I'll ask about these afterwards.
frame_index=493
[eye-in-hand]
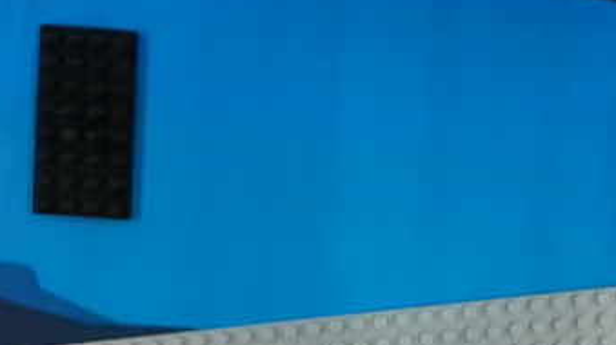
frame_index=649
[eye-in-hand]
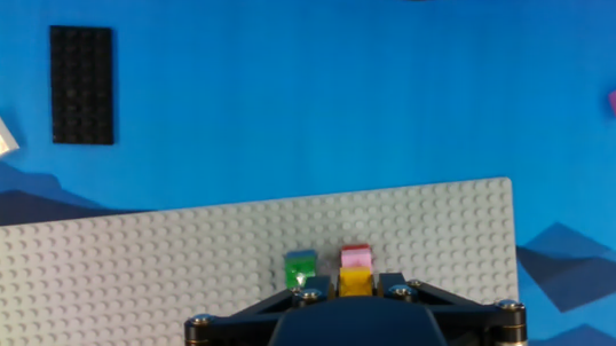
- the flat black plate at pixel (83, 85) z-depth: 28.3 cm
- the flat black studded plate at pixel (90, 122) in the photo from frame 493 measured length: 6.4 cm
